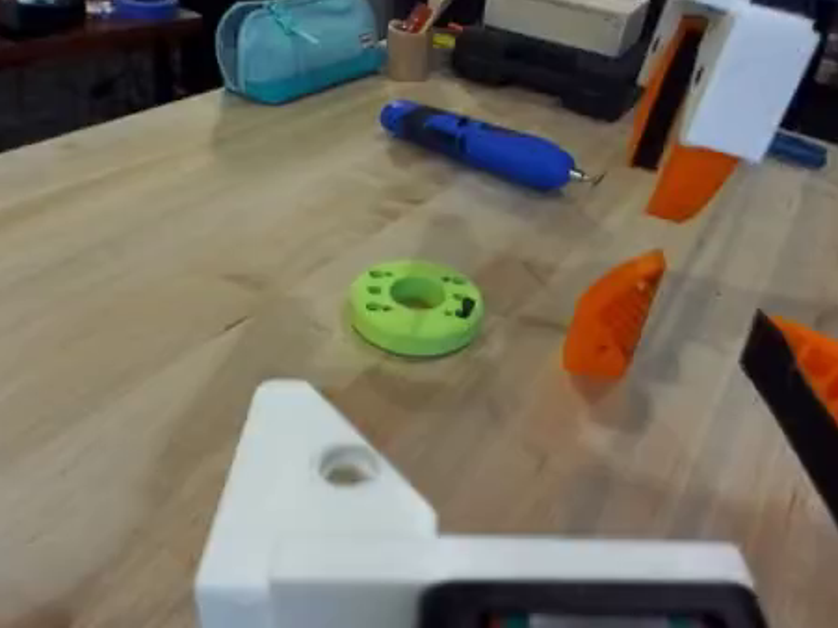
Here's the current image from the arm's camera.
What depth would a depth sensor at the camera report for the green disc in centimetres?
46.9
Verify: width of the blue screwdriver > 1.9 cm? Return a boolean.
true
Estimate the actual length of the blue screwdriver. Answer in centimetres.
22.1
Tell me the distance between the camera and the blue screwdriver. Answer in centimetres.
64.5
